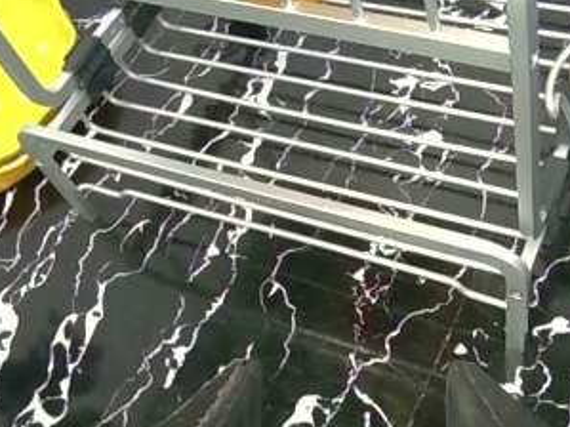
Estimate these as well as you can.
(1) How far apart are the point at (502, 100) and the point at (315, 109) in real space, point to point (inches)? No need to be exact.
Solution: Close to 5 inches.
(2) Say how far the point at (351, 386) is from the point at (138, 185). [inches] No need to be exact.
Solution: The distance is about 8 inches.
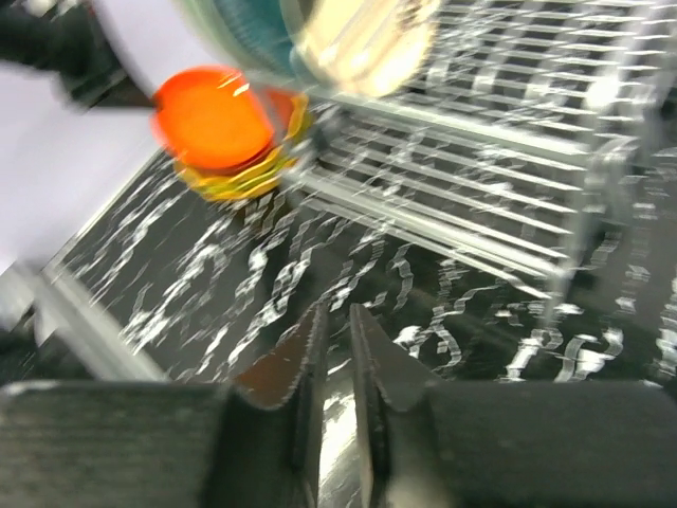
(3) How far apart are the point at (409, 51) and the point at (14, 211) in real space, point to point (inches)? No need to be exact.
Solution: Close to 26 inches.
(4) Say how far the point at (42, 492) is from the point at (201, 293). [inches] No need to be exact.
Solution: The distance is about 20 inches.
